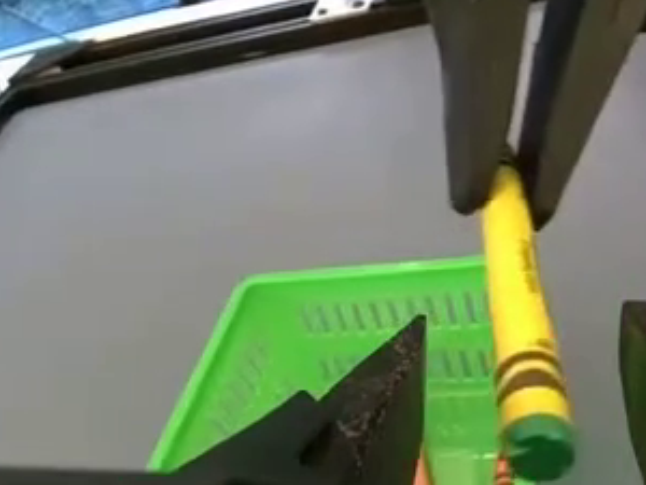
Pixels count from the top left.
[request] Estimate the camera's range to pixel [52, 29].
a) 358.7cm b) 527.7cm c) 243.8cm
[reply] a
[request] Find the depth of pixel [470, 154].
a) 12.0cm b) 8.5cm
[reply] a
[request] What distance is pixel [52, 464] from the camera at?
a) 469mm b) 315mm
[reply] b
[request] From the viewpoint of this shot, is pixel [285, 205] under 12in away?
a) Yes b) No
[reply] b
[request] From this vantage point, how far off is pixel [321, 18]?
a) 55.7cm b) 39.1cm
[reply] a
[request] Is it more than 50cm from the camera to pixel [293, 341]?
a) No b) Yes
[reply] a
